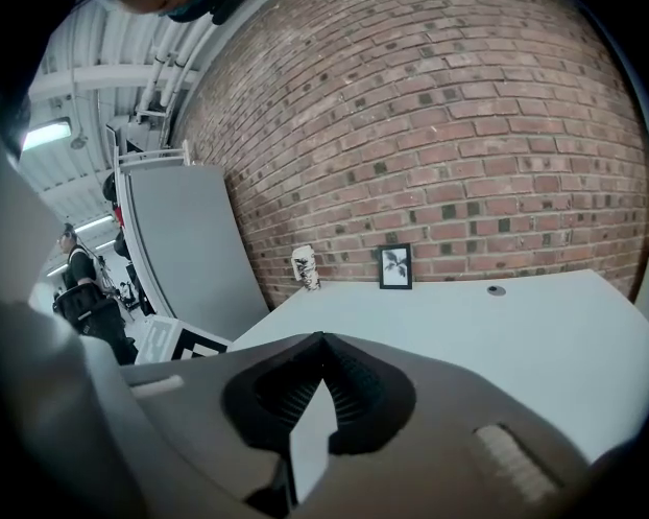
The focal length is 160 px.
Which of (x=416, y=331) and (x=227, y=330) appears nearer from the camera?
(x=416, y=331)

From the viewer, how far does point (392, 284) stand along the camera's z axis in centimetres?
51.4

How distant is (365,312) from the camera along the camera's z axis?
44.6 centimetres

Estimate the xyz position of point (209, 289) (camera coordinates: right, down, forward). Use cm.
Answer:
(-57.9, 15.3, 68.4)

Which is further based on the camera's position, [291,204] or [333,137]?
[291,204]

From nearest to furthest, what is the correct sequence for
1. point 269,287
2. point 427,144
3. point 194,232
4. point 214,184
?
point 427,144, point 194,232, point 214,184, point 269,287

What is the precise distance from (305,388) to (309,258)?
0.529m

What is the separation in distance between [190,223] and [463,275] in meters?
1.145

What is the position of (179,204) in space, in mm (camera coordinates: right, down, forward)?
(-680, -261, 566)

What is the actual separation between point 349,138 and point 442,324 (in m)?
0.610

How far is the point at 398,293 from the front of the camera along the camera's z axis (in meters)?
0.487

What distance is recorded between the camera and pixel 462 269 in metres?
0.425

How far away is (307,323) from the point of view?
47.0 cm

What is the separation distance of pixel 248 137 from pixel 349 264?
805 millimetres

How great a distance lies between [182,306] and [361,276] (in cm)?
81.8

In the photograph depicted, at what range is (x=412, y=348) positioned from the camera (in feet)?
0.936

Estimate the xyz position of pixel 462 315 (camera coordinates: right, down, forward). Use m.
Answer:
(0.341, 0.139, 0.306)

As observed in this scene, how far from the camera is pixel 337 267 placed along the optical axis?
2.215 feet

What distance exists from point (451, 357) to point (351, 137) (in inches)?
25.69

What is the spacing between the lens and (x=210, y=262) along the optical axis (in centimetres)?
69.8

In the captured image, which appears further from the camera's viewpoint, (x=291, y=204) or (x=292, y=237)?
(x=292, y=237)

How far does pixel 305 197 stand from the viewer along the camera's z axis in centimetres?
62.4

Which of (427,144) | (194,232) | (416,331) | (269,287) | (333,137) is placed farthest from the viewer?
(269,287)
